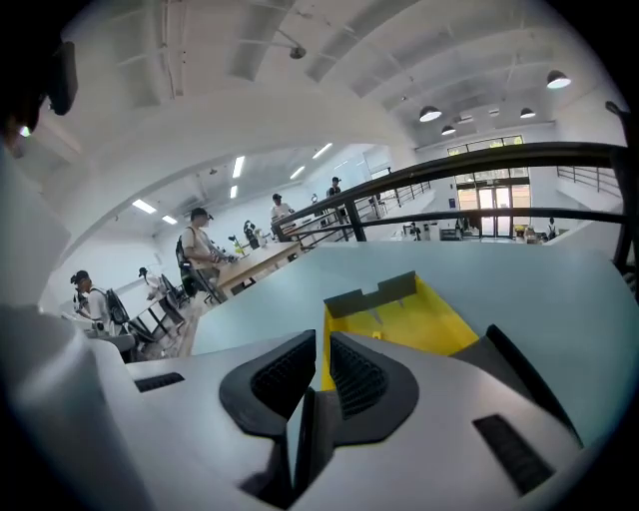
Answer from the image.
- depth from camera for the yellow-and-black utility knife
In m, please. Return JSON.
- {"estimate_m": null}
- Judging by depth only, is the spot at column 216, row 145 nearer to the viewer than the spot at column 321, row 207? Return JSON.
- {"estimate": false}
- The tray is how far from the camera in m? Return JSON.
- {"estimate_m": 0.22}
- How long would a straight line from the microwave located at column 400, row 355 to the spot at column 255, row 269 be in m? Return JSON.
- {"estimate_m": null}
